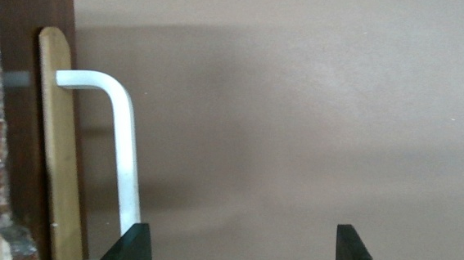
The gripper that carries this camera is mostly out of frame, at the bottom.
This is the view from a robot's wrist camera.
Q: lateral offset of the handle at (123, 159) from the end effector's fingertips. I need it in mm. Leave out the unit. Positive means right.
-57
In the wrist camera's image, what's the vertical gap between the handle at (123, 159) and the gripper's pointing direction? I need it in mm. Leave out the unit. Positive means up.
49
